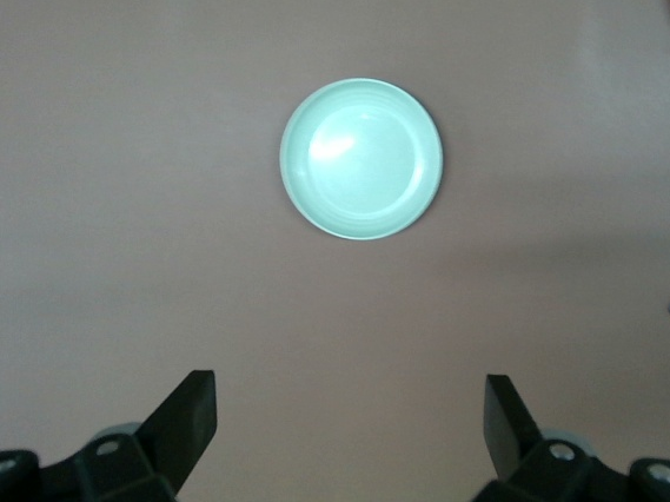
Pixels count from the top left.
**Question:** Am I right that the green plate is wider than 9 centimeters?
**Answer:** yep

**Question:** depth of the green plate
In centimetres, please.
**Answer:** 58.7 centimeters

